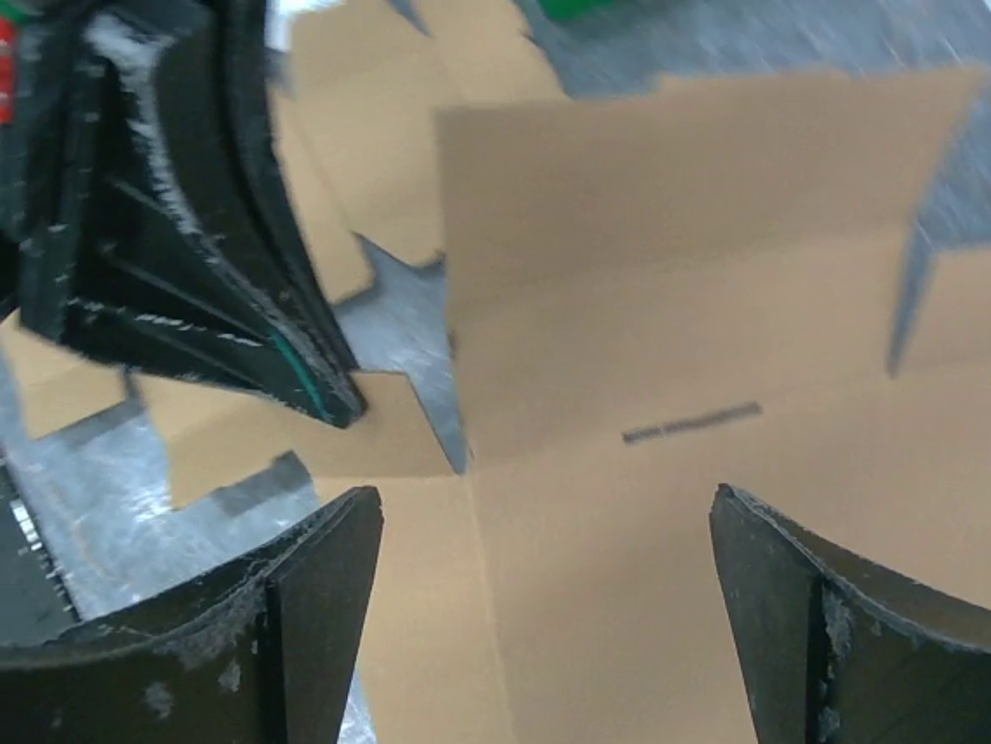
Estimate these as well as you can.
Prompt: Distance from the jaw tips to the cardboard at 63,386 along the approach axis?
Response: 19.1 centimeters in the pointing direction.

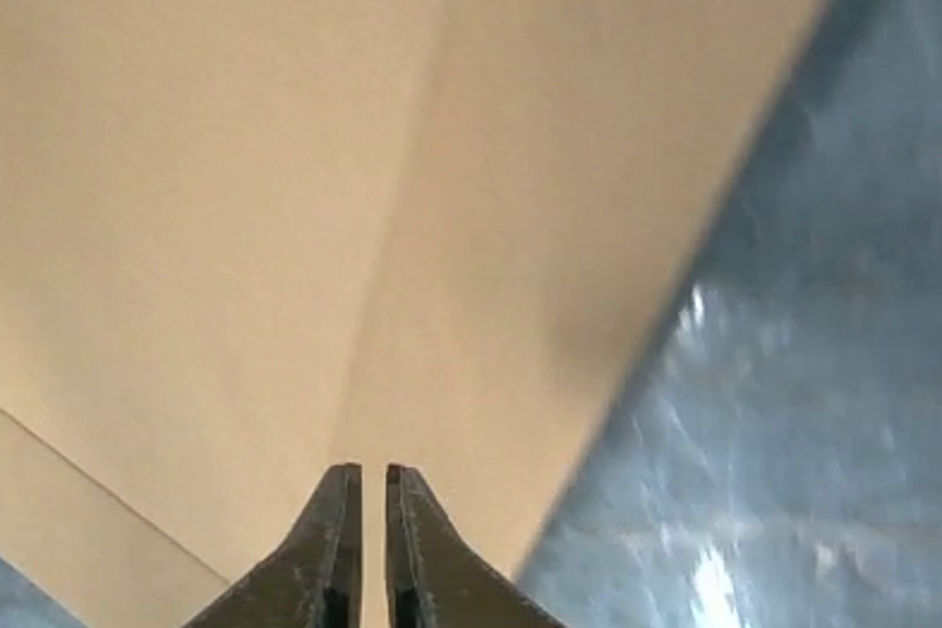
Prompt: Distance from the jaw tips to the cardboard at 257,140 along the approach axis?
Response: 8.8 centimeters in the pointing direction.

